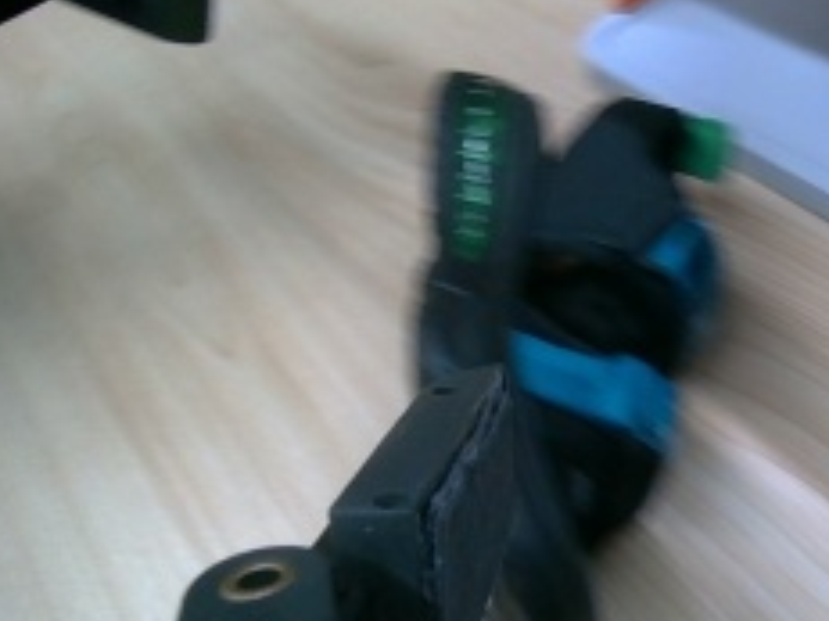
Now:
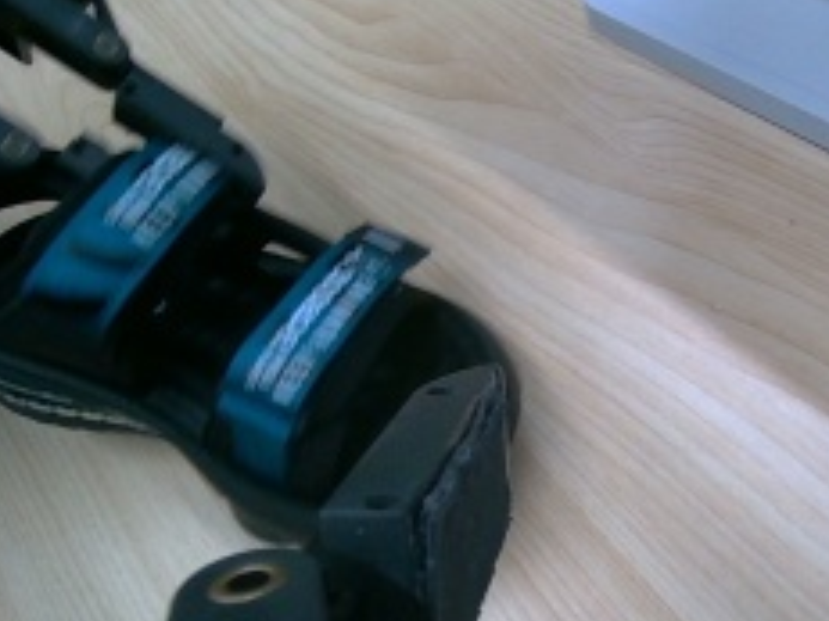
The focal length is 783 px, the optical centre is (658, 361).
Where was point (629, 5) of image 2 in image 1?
[630, 61]
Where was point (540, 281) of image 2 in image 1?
hidden
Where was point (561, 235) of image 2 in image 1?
hidden
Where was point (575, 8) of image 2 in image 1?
[572, 61]
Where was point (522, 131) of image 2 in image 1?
hidden
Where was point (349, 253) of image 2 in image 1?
moved
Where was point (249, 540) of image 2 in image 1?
hidden
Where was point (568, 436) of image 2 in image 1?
hidden
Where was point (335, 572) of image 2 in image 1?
on the gripper
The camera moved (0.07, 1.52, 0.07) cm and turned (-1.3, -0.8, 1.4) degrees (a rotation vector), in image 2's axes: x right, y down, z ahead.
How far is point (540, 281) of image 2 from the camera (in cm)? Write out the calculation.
Same point in image 1: hidden, so can't triangulate
Depth by eye ≈ 26.5 cm
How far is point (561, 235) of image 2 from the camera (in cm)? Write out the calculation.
Same point in image 1: hidden, so can't triangulate
Depth by eye ≈ 27.4 cm
